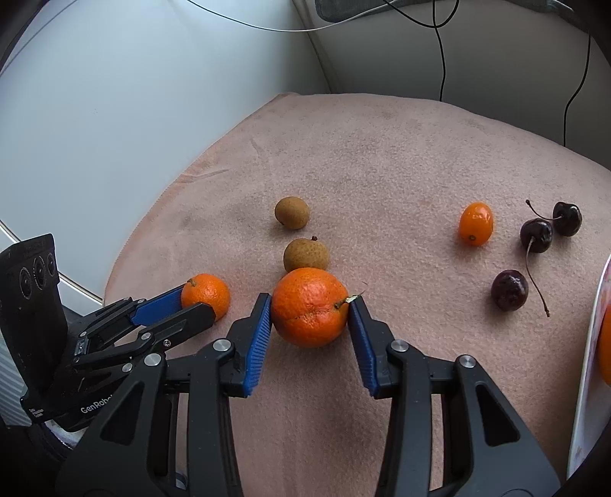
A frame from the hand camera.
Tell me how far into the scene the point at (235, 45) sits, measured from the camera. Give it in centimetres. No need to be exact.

28 centimeters

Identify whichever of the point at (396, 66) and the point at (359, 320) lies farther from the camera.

the point at (396, 66)

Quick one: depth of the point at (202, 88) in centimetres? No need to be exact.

28 centimeters

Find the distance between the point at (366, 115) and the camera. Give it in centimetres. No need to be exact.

25 centimeters

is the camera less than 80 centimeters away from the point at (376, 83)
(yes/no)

yes

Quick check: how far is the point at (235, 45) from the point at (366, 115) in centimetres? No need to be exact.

26 centimeters

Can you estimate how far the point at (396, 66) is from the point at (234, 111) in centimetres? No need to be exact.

30 centimeters

